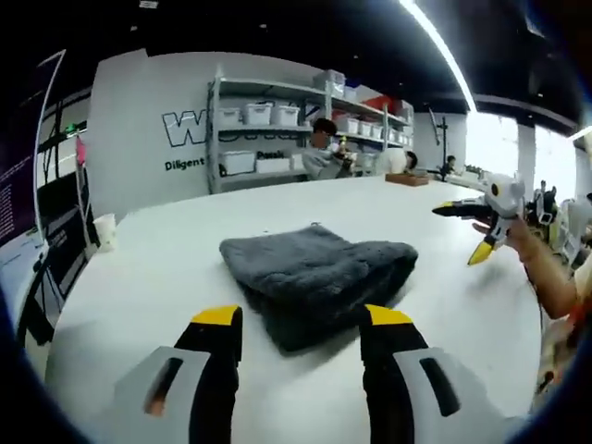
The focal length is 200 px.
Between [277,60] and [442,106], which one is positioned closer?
[277,60]

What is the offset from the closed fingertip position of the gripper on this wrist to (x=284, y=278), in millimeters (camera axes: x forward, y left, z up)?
(62, 12, -6)

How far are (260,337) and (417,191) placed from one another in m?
1.125

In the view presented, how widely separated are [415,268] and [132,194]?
268.9cm

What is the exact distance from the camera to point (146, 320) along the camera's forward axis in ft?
0.566

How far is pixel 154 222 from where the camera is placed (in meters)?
0.533

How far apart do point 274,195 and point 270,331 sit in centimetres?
70.5

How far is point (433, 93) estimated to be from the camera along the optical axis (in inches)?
129.64

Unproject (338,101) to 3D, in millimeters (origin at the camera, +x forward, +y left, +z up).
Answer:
(2551, -592, 1836)

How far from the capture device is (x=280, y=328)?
0.168 m

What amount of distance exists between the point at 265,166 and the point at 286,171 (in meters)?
0.280

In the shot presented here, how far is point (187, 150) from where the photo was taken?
2.082 meters

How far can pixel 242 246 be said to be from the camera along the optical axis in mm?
308

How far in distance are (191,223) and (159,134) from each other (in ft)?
7.111

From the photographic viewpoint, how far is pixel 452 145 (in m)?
4.090

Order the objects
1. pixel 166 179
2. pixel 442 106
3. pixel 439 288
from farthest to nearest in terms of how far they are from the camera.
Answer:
pixel 442 106
pixel 166 179
pixel 439 288

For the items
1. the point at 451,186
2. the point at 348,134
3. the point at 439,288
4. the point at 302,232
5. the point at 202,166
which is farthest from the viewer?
the point at 348,134

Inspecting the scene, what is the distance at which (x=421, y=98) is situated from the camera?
3731mm

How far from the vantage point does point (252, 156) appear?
2.265 meters

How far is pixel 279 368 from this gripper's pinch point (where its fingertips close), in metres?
0.090

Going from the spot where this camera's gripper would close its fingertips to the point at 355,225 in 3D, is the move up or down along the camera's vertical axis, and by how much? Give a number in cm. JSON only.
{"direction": "up", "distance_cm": 4.1}

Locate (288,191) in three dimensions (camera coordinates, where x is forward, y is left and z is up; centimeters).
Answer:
(93.7, 5.4, 14.7)

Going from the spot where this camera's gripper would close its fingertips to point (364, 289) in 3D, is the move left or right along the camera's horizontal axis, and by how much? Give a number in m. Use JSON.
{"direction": "right", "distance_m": 0.068}

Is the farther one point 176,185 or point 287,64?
point 287,64

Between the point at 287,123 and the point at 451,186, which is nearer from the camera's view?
the point at 451,186

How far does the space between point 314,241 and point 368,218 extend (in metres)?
0.256

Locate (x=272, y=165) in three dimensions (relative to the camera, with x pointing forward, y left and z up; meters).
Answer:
(2.413, 0.342, 0.719)
